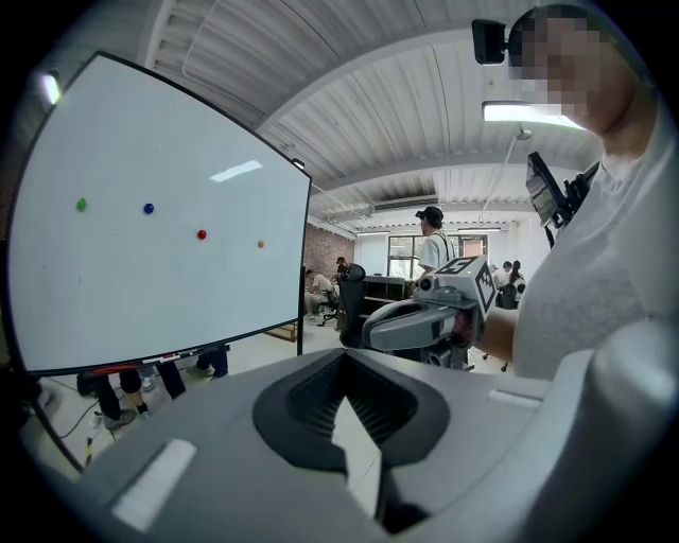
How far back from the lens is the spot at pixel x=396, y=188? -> approx. 3.26m
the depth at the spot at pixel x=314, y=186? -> approx. 3.18m
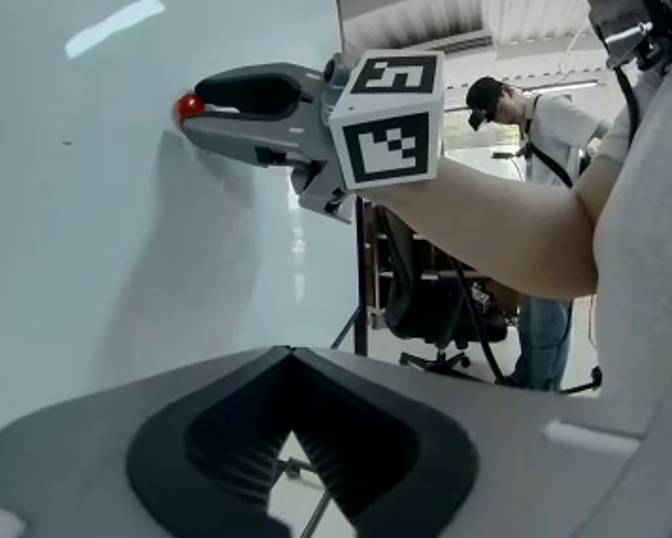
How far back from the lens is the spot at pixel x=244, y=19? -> approx. 0.25m
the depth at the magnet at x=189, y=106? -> approx. 0.18m
